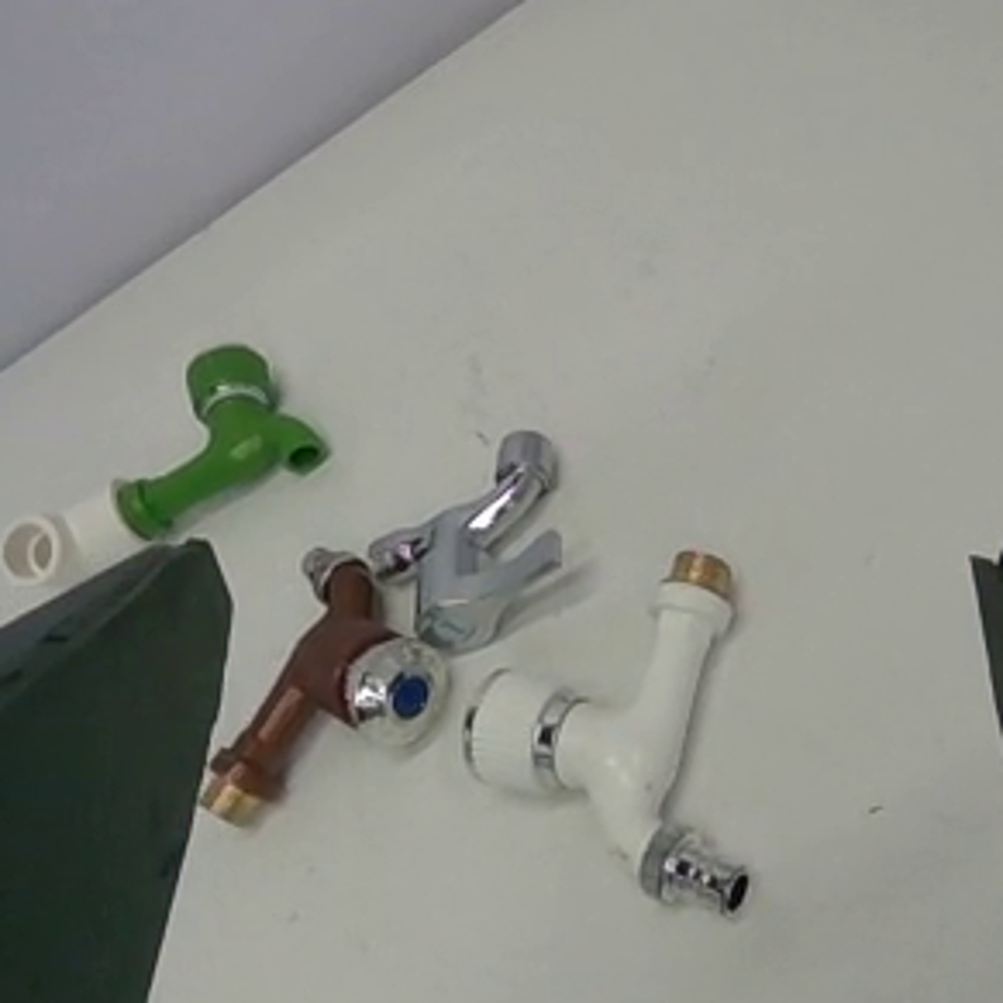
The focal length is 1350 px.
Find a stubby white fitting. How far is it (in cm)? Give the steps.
Position in the image: (49, 549)
Edges: (9, 570), (120, 515)
Size in the image = sqrt((120 - 9)^2 + (570 - 515)^2) = 124 px
Physical size: about 5.5 cm
Distance from the camera = focal length * physical size / size in the image = 1350 * 5.5 / 124 = 59.9 cm
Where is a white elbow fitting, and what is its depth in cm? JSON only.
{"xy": [532, 739], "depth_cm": 42.2}
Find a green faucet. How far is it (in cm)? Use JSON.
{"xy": [256, 442], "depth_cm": 59.7}
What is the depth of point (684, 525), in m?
0.48
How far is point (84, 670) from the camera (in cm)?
10.9
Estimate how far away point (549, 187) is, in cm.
63.9
